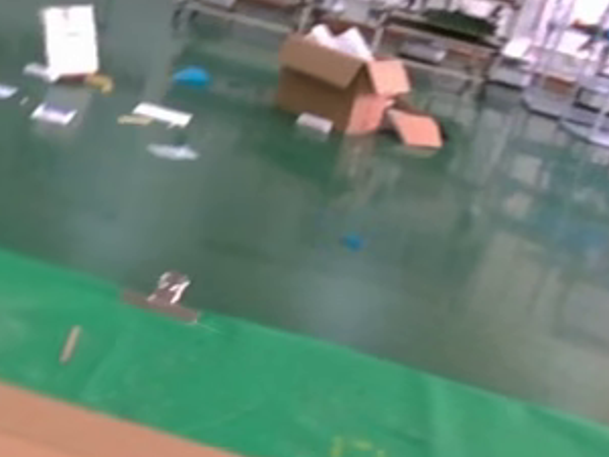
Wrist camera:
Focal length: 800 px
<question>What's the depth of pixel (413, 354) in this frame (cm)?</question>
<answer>Approximately 233.1 cm.</answer>
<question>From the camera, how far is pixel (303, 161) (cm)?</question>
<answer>It's 373.7 cm away.</answer>
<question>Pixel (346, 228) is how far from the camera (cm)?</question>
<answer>The camera is 309.0 cm from pixel (346, 228).</answer>
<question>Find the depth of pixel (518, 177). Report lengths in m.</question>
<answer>The depth is 4.436 m.</answer>
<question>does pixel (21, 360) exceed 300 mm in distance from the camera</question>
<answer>Yes.</answer>
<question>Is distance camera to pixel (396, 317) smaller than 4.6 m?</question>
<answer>Yes.</answer>
